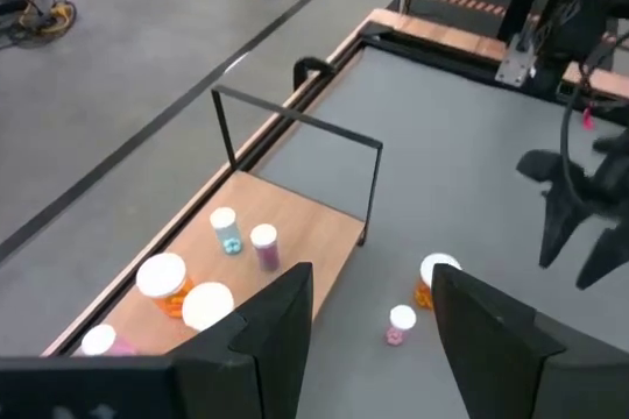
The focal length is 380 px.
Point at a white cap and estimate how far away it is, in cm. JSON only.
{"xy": [209, 302], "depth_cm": 34.5}
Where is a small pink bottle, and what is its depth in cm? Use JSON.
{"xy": [402, 315], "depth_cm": 40.1}
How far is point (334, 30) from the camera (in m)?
2.313
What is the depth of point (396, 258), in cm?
50.8
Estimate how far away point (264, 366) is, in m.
0.062
